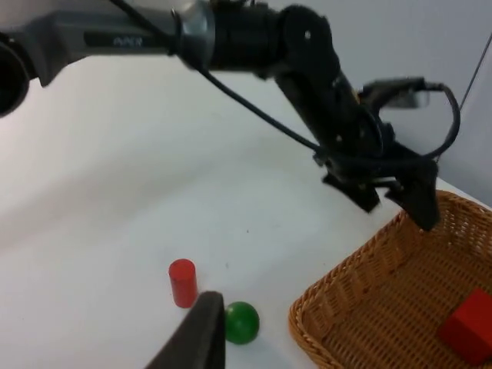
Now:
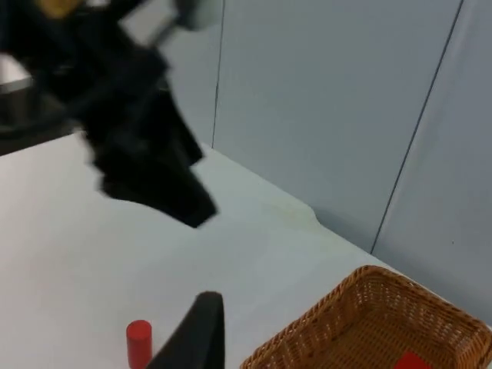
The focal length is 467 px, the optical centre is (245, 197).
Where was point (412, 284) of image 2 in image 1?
[482, 211]
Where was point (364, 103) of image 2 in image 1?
out of view
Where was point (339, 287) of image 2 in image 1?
[398, 216]
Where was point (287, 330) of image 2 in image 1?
[340, 267]
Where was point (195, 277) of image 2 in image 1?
[239, 207]
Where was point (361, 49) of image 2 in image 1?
out of view
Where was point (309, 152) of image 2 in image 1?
[362, 59]
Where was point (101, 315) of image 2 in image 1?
[144, 251]
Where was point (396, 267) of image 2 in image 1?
[461, 187]
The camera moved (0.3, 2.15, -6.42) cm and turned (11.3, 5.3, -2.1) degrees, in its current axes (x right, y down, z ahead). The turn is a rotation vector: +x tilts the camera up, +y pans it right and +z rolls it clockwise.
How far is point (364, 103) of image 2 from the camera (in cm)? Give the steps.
In image 1: out of view, so can't triangulate
Depth ≈ 72.0 cm
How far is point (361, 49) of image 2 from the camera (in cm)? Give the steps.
In image 1: out of view, so can't triangulate
Depth ≈ 69.0 cm
